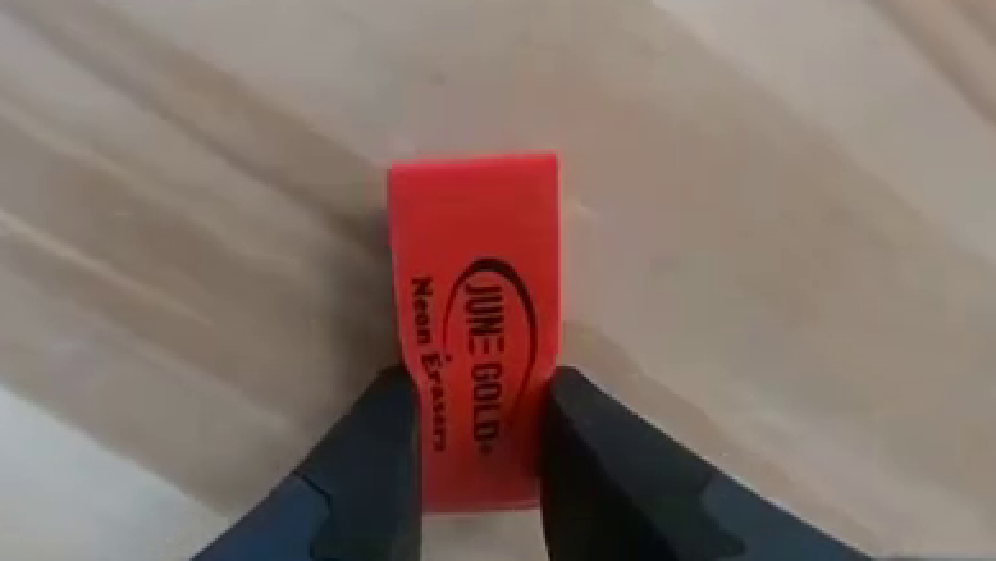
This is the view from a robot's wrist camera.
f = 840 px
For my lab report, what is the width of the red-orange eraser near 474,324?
approx. 19 millimeters
